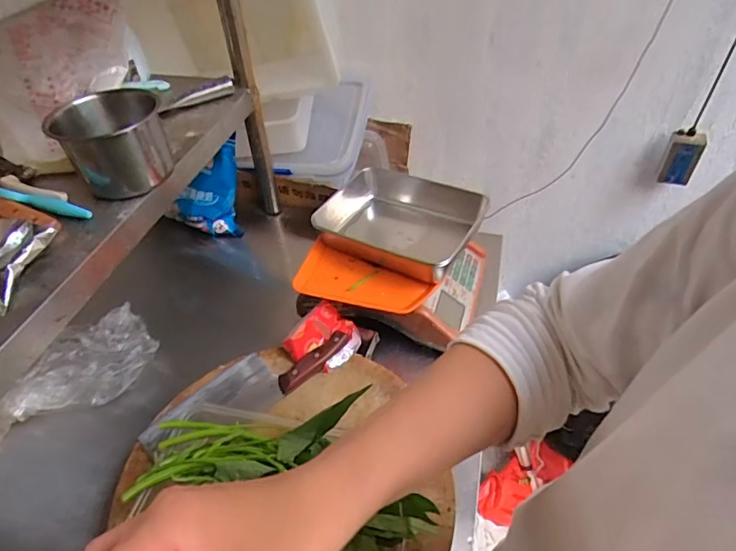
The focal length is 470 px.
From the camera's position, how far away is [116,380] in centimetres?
73.9

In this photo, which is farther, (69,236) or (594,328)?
(69,236)

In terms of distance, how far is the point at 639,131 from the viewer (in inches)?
42.47

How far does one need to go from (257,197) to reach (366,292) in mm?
512

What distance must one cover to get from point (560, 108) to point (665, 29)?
0.782 ft

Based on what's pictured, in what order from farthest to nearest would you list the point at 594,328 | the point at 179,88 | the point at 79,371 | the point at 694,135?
the point at 694,135
the point at 179,88
the point at 79,371
the point at 594,328

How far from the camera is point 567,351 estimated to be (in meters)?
0.32

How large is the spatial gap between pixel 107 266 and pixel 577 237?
1128 millimetres

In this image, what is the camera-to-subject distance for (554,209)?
1.25 metres

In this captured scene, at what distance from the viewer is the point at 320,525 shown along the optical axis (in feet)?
0.71

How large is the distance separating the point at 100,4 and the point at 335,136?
61.0 centimetres

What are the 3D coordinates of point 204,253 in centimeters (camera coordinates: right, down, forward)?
(-36.9, -4.9, 107.0)

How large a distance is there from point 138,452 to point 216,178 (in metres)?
0.53

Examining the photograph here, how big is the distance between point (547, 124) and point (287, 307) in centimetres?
77.0

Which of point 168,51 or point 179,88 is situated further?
point 168,51

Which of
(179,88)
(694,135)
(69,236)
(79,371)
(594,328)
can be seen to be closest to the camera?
(594,328)

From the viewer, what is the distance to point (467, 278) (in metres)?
0.85

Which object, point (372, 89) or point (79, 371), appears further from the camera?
point (372, 89)

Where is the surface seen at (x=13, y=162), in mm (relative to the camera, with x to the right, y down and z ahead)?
(-511, -163, 682)

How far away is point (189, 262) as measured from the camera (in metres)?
1.07

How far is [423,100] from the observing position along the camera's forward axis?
45.51 inches

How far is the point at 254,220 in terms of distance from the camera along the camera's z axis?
1.04m

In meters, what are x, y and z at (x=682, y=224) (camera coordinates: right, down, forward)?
(0.171, -0.028, 0.259)
